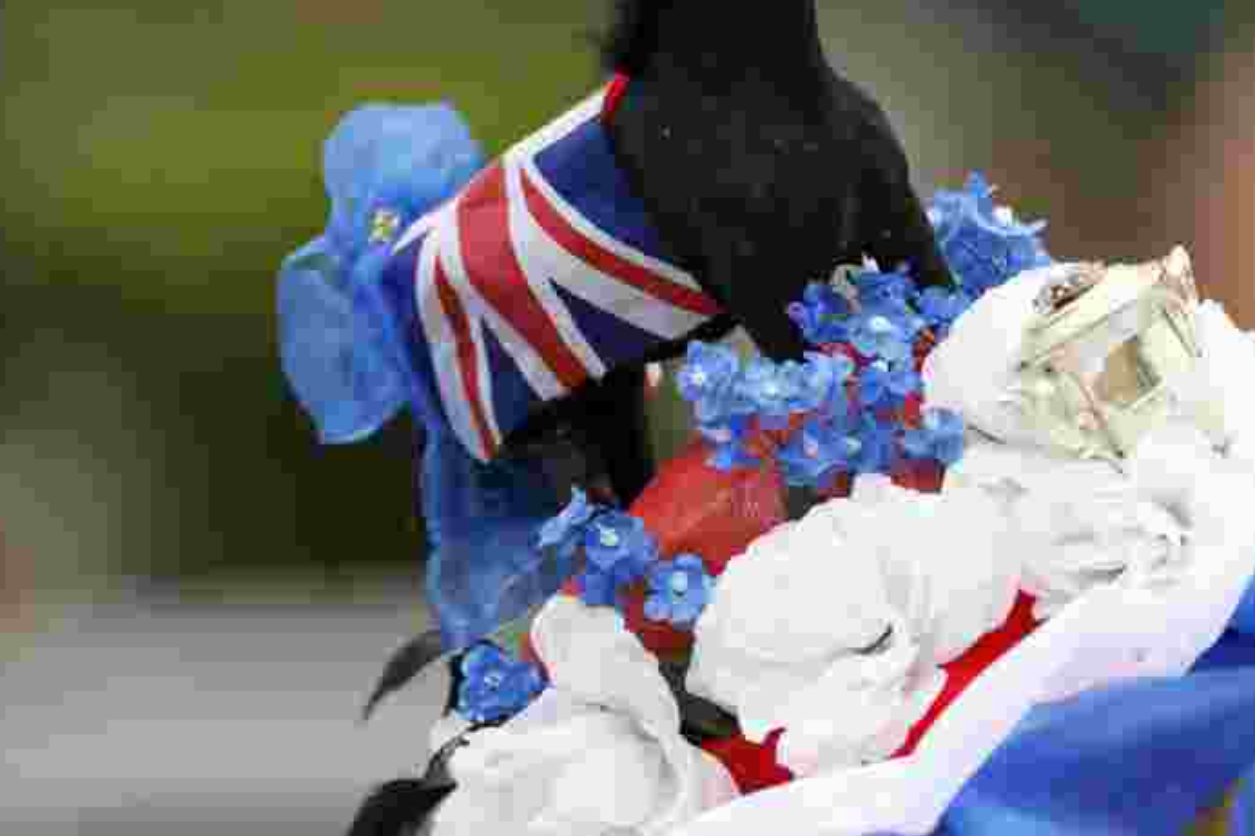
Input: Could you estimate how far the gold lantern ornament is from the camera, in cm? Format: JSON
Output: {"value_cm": 74.9}
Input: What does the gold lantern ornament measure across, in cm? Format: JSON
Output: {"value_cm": 4.3}
